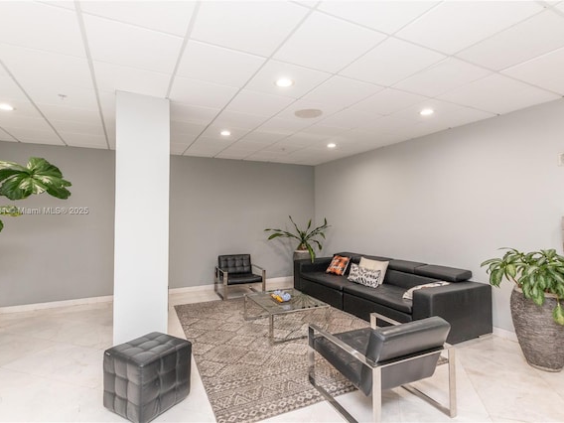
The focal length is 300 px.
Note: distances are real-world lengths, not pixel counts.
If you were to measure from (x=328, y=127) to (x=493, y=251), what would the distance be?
8.92ft

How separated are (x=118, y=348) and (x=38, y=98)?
273 cm

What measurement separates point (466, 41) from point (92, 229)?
5990mm

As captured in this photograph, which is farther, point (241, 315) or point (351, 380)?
point (241, 315)

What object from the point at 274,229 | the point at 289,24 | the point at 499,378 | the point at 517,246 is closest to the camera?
the point at 289,24

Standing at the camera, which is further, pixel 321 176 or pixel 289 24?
pixel 321 176

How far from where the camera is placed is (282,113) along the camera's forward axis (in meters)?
3.75

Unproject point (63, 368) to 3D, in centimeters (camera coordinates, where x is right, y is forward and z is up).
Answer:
(-222, 305, -159)

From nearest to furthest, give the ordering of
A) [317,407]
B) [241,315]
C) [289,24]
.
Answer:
[289,24] < [317,407] < [241,315]

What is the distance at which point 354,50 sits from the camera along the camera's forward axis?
2322 mm

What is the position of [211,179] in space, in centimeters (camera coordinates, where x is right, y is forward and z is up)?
(-149, 643, 69)

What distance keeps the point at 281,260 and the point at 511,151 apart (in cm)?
480

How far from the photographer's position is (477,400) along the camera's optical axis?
100 inches

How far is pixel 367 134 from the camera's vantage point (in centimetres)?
473

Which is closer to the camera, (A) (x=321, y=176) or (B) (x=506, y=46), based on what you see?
(B) (x=506, y=46)

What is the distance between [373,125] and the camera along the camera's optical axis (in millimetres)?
4271

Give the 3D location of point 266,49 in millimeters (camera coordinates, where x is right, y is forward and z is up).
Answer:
(-118, 2298, 1229)

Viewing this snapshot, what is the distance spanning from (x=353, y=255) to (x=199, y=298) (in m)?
3.05

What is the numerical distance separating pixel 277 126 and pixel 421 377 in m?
3.34

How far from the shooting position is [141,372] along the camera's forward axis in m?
2.19

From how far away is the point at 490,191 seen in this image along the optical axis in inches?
158

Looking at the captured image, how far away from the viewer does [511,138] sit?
3.78 m

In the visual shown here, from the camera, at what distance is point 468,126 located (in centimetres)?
425
